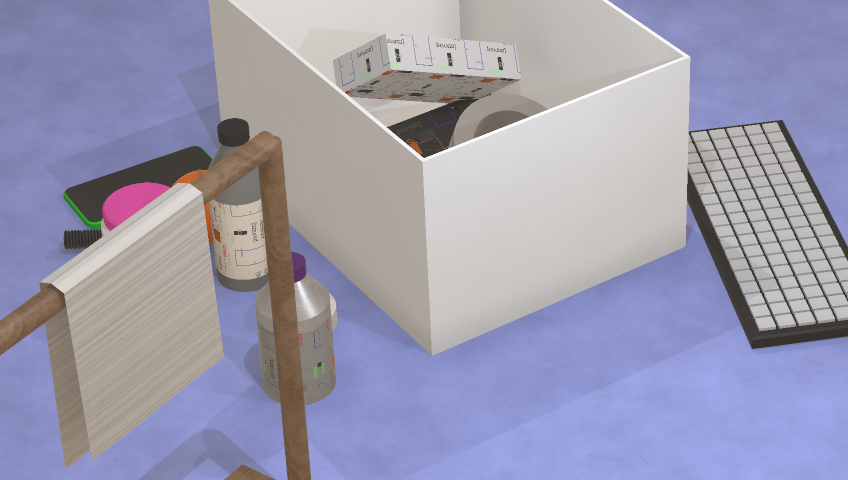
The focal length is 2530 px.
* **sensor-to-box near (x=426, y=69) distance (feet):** 8.2
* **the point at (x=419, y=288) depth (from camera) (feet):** 7.7
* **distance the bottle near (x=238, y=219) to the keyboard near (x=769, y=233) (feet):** 1.7
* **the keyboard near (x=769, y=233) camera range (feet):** 8.2
